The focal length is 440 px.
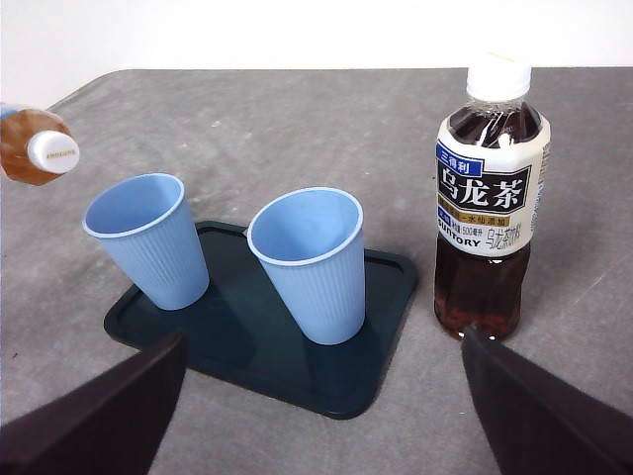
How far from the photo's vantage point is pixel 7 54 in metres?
0.963

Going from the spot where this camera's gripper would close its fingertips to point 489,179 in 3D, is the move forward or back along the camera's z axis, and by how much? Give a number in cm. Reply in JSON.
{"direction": "forward", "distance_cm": 10.7}

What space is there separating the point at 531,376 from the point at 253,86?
2.483ft

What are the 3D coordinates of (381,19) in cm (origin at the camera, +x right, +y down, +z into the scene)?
(8.5, -32.6, 67.2)

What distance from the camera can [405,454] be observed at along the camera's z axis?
0.290 metres

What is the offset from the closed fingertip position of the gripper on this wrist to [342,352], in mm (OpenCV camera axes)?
(13, 61, 225)

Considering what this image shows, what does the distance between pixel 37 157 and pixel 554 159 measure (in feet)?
1.559

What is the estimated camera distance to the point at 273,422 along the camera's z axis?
32.2cm

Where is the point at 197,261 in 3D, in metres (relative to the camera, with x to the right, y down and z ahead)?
(-0.115, 0.023, 0.402)

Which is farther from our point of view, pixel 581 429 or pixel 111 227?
pixel 111 227

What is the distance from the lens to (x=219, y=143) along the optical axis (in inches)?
25.42

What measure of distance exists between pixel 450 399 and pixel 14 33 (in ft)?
3.581

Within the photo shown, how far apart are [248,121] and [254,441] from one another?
19.33 inches

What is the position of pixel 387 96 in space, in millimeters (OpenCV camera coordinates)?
(93, -207, 659)

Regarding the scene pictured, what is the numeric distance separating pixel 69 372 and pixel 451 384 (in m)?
0.319

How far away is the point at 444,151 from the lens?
24.1 cm

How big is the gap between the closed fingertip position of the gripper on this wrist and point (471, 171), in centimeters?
14.7

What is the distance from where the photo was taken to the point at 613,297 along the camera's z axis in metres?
0.345

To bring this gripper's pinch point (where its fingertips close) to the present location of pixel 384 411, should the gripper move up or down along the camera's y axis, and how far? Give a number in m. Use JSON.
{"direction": "down", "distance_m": 0.093}

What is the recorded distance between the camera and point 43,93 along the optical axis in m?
1.005

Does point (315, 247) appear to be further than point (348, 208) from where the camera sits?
Yes

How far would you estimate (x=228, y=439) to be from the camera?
1.046ft

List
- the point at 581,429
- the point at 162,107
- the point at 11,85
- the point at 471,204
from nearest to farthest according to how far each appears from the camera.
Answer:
the point at 581,429
the point at 471,204
the point at 162,107
the point at 11,85

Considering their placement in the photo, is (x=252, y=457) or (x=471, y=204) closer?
(x=471, y=204)

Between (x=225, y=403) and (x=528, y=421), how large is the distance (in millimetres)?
291

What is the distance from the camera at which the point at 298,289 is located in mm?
300

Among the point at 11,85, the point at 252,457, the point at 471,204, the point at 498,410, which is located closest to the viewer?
the point at 498,410
